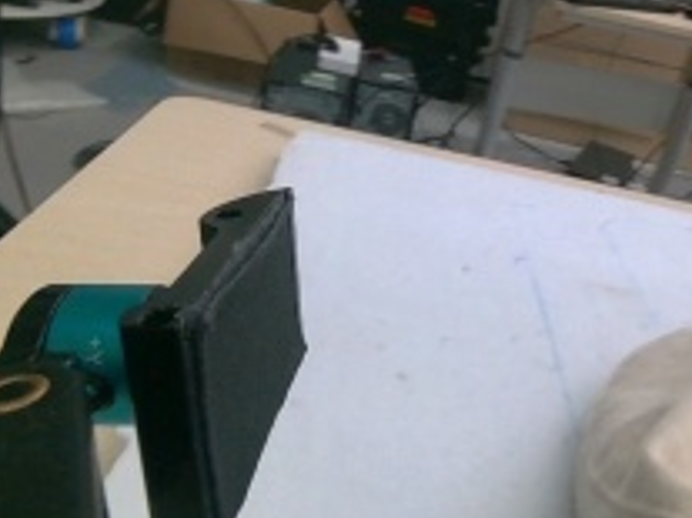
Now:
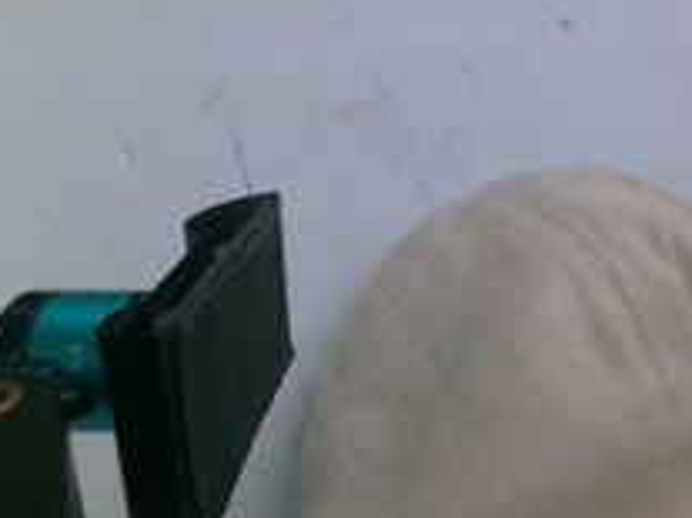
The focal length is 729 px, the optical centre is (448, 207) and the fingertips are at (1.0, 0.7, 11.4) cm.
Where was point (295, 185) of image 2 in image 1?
[570, 315]
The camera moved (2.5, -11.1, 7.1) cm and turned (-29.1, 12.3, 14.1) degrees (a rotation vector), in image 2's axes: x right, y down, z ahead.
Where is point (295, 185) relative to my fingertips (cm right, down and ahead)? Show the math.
Same point in image 1: (570, 315)
Lens distortion: small
With the camera's turn undone = (570, 315) rotated by (29.1, -12.3, -14.1) degrees = (389, -80)
Disparity in y = -80 − 185 = -265 px
Pixels from centre = -80 − 207 = -287 px
Depth = (focal length × move down − pixels from centre × move ahead) ÷ disparity = (729 × (-11.1) − (-287) × 7.1) ÷ (-265) = (-8091.9 − (-2037.7)) ÷ (-265) = -6054.2 ÷ (-265) = 22.8 cm
Right of the camera = (x − centre x) × depth ÷ focal length = (295 − 448) × 22.8 ÷ 729 = -4.8 cm
Down from the camera = (y − centre y) × depth ÷ focal length = (185 − 207) × 22.8 ÷ 729 = -0.7 cm
From the fingertips = (right, down, depth) − fingertips = (-4.8, -0.7, 22.8) − (1.0, 0.7, 11.4) = (-5.8, -1.4, 11.4) cm
Between the fingers? no
